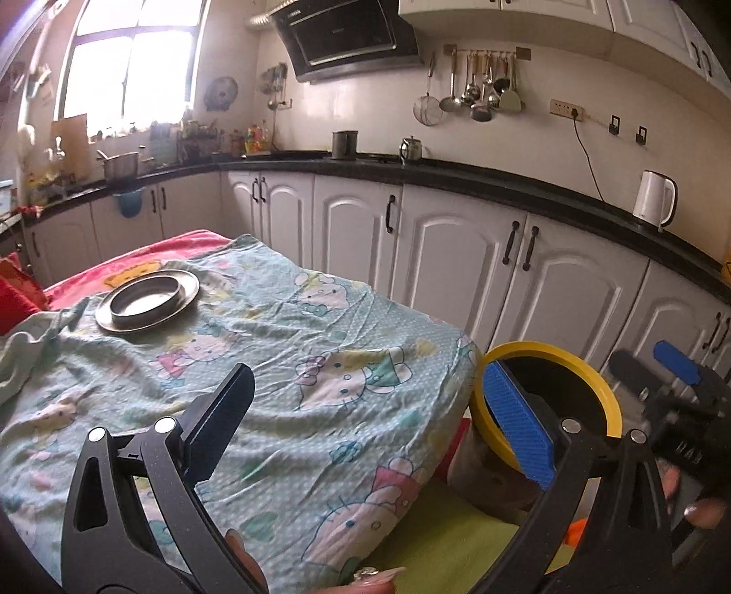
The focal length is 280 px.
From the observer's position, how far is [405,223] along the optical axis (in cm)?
88.8

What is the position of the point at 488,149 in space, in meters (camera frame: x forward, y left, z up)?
(1.104, -0.574, 0.662)

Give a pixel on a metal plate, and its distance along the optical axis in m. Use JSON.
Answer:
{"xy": [147, 299], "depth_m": 0.372}

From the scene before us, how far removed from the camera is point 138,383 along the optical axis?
8.96 inches

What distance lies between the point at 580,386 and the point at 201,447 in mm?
548

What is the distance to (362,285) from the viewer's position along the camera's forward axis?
0.466 meters

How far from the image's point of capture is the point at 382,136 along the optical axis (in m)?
1.387

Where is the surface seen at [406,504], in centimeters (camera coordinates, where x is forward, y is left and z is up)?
(17.8, -3.3, -17.3)

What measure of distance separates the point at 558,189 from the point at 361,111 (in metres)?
1.137

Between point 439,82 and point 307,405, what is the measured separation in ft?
4.841

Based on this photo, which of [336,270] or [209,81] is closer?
[336,270]

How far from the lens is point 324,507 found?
0.162 metres

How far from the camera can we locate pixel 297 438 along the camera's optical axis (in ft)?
0.714

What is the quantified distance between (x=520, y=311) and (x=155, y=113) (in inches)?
95.76

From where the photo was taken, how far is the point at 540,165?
38.80 inches

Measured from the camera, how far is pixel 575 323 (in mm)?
649

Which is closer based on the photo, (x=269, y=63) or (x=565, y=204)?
(x=565, y=204)

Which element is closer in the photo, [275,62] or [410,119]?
[410,119]
